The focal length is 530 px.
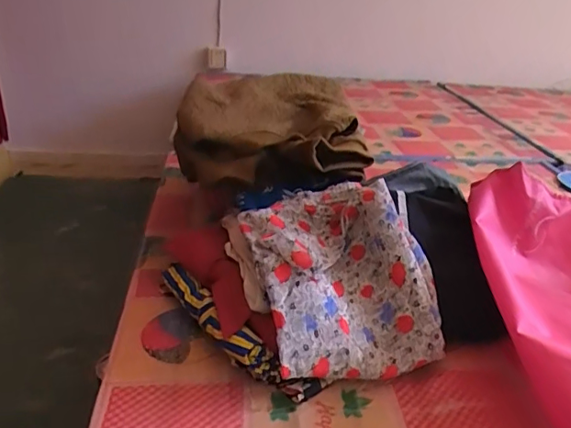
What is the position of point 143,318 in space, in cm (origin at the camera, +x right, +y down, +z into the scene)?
(-18.5, 13.6, 69.0)

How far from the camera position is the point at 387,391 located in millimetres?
604

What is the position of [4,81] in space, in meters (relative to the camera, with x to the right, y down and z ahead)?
(-1.173, -0.553, 2.208)

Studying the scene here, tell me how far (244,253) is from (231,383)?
0.163 m

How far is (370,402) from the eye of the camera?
0.586 m

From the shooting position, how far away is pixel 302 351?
560 millimetres

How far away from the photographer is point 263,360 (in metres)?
0.579

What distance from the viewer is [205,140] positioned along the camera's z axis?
784 mm

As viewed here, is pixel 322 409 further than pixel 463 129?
No

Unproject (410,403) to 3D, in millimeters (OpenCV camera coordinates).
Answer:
(139, 210, 587)

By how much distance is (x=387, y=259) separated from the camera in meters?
0.635

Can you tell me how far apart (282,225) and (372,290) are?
0.450 ft

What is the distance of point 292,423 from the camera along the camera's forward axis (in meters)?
0.556

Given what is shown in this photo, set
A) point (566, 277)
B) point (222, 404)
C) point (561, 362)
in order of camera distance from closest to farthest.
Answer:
point (561, 362)
point (222, 404)
point (566, 277)

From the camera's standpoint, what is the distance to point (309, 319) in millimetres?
573

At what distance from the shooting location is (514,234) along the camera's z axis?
2.313 feet

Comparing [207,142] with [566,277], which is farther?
[207,142]

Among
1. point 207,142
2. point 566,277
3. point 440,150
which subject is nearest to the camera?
point 566,277

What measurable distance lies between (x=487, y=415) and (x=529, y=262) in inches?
8.84

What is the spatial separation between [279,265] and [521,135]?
3.896 ft

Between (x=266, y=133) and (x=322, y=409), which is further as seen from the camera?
(x=266, y=133)

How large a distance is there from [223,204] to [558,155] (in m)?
0.981

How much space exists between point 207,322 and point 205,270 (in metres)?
0.117
